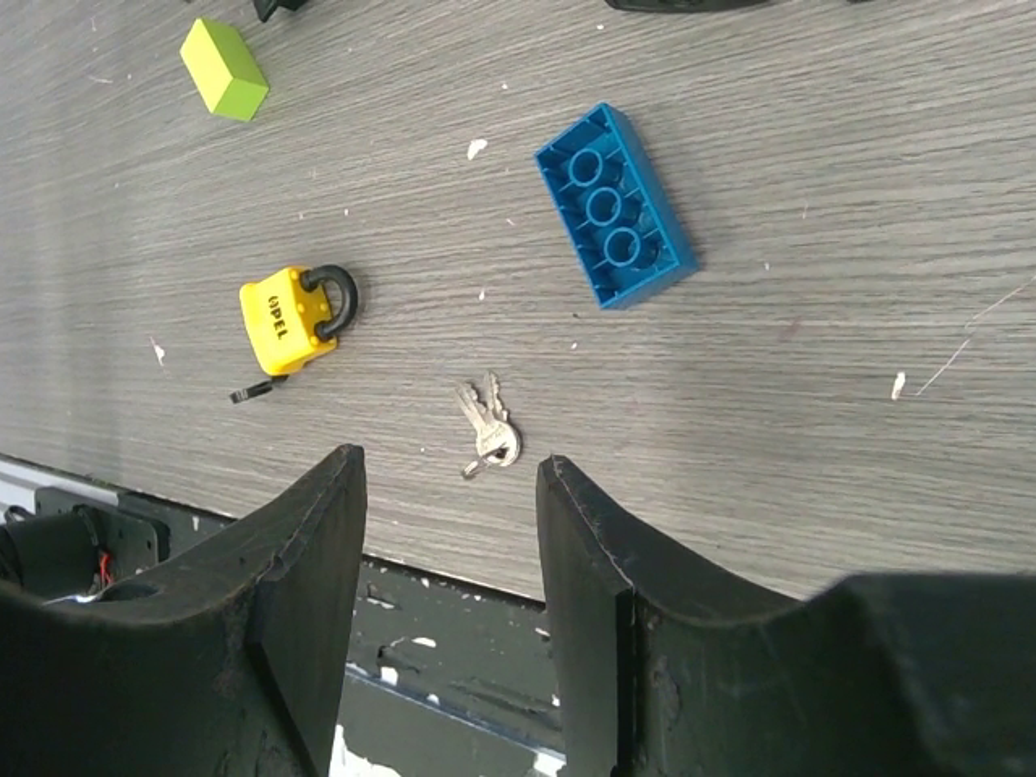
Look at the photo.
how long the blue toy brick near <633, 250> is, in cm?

6.8 cm

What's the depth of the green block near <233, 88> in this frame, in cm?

36.7 cm

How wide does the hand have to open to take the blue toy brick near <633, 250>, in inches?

1.4 in

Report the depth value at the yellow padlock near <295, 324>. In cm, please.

34.2 cm

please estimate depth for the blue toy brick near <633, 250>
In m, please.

0.249 m

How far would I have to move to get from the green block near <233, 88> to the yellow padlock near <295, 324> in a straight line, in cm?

13.6 cm

